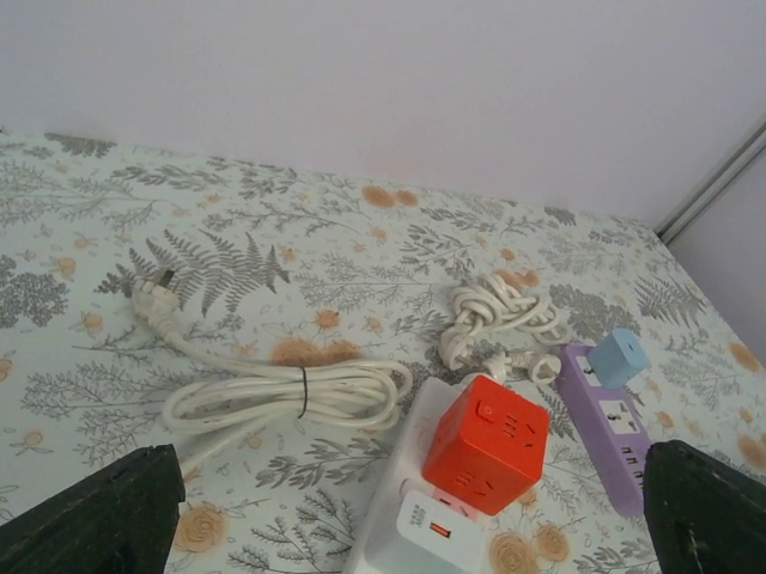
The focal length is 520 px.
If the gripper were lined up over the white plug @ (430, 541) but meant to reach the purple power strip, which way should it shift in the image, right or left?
Right.
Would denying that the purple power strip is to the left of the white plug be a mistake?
No.
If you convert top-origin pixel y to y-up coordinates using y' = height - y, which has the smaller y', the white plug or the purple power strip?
The white plug.
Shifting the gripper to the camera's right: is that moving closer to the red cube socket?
Yes.
